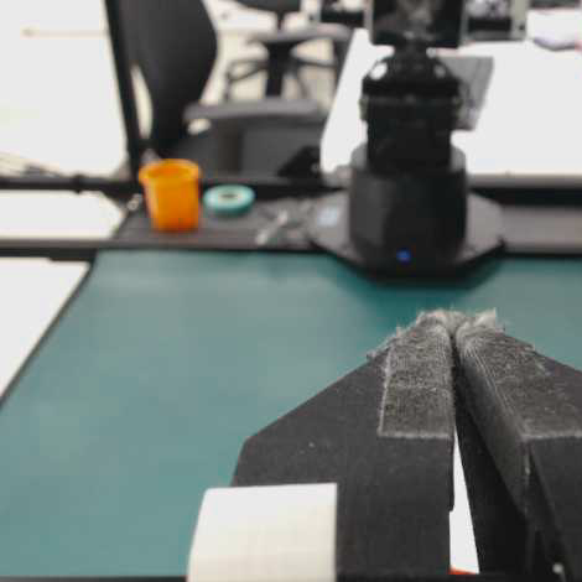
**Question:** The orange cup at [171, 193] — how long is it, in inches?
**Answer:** 3.2

